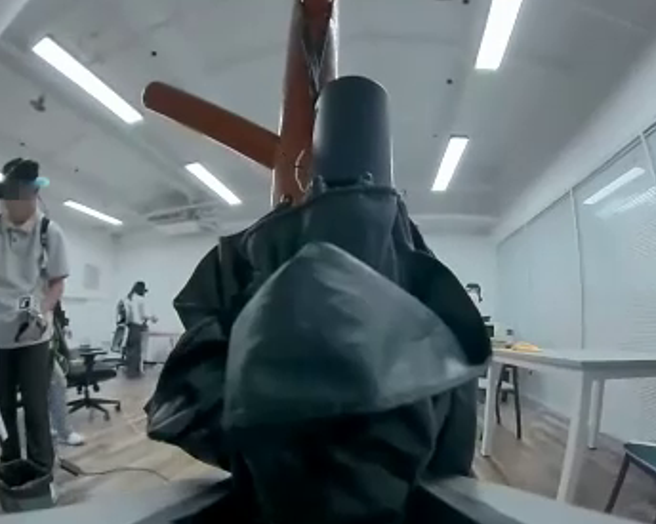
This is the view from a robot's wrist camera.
Looking through the camera, pixel (166, 225) is about 5.65m away.
For pixel (109, 275) versus pixel (531, 265), the deeper object is pixel (109, 275).
Relative to the camera, pixel (475, 275) sits at a depth of 4.76m.
Pixel (216, 183) appears at a camera distance of 4.05m.
From where the picture was taken, pixel (168, 212) is about 5.47m away.
The distance between the lens and pixel (92, 446) is 1.46m.
Between pixel (109, 275) and pixel (216, 183), the distance is 3.95m.
